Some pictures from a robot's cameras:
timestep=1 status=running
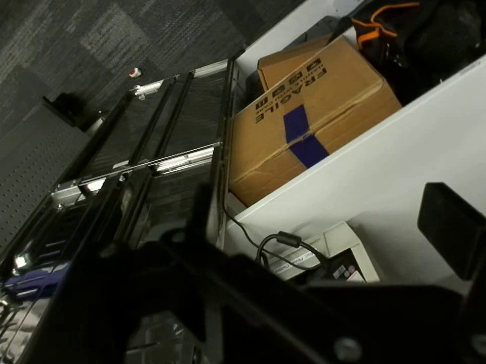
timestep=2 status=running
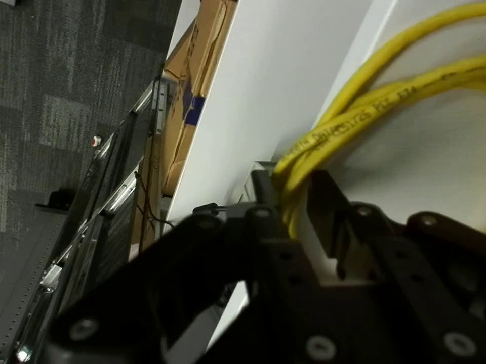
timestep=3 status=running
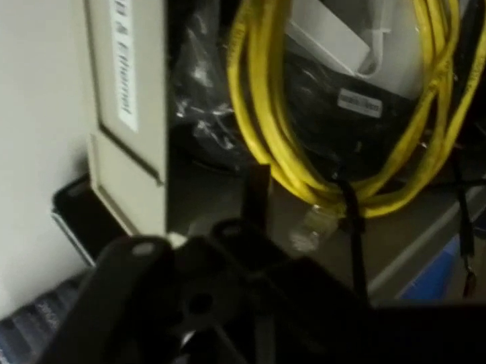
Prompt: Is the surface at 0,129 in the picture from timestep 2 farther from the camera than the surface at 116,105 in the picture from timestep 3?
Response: yes

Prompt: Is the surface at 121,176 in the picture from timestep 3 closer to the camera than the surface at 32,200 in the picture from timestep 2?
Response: yes

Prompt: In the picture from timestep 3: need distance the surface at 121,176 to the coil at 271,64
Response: 8.9 centimeters

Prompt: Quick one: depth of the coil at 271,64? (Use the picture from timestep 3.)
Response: 20.1 centimeters

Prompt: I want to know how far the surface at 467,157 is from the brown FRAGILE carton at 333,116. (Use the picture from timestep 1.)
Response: 23.3 centimeters

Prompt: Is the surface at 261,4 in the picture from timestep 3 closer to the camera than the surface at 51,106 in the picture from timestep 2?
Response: yes

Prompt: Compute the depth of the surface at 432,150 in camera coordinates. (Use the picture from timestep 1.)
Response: 57.7 centimeters

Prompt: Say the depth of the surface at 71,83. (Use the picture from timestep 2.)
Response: 141.7 centimeters

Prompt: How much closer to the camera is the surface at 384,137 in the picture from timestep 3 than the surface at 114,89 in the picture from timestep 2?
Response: 121.5 centimeters

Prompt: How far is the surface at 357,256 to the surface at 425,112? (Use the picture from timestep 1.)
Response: 23.9 centimeters

